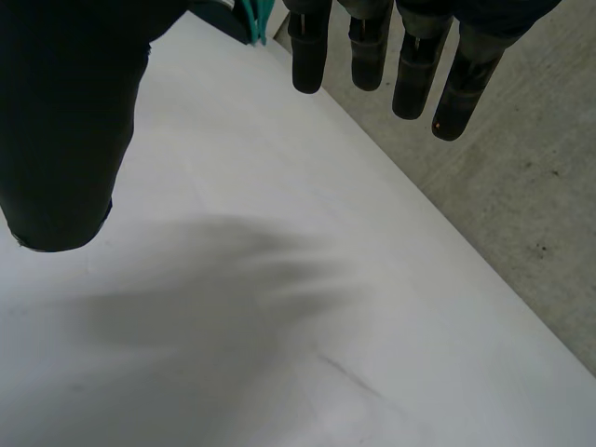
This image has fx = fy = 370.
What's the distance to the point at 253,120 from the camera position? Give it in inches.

Approximately 15 inches.

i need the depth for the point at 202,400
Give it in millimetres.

137 millimetres from the camera.

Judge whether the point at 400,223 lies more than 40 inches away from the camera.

No

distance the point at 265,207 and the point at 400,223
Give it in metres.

It comes to 0.23 metres.

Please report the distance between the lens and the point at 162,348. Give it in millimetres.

Around 142 millimetres.

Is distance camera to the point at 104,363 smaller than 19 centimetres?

Yes

